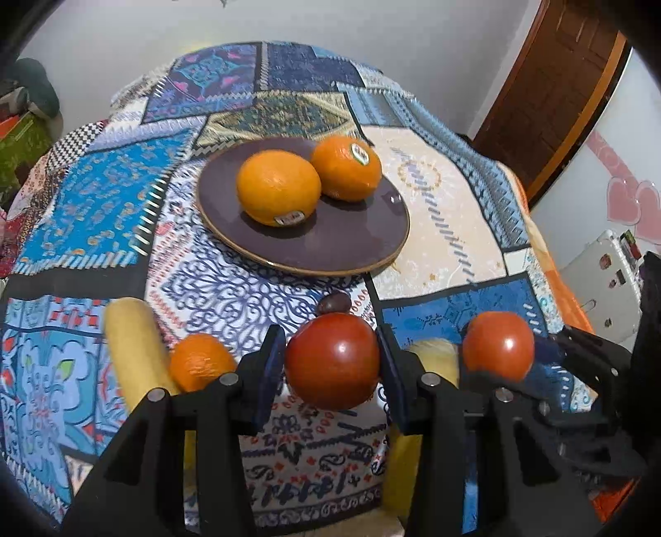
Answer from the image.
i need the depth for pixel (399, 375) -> Roughly 8.0 centimeters.
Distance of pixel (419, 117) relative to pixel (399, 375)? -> I get 48.2 centimeters.
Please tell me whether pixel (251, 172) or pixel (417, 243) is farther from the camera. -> The farther one is pixel (417, 243).
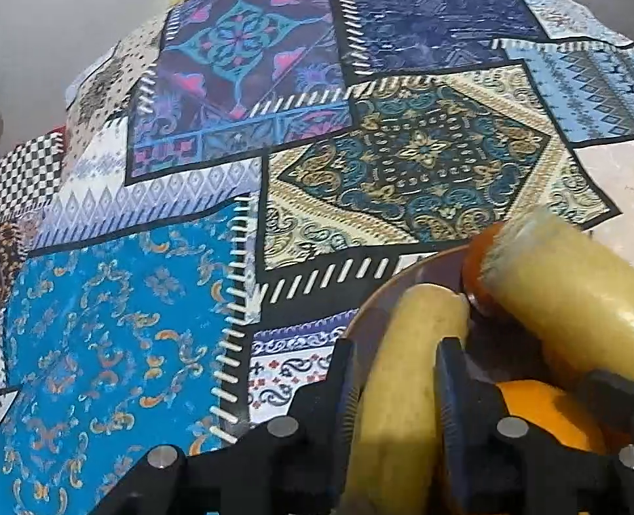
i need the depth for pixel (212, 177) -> Roughly 30.9 centimeters.
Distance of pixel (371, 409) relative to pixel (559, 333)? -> I get 6.5 centimeters.
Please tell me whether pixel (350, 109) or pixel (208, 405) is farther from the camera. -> The farther one is pixel (350, 109).
